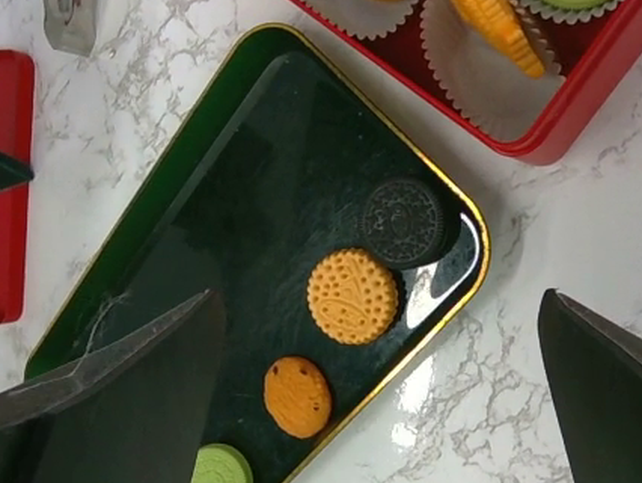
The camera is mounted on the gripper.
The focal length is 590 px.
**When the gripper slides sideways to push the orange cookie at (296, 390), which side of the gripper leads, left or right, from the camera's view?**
Left

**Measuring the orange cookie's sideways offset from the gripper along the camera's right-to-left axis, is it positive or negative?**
Positive

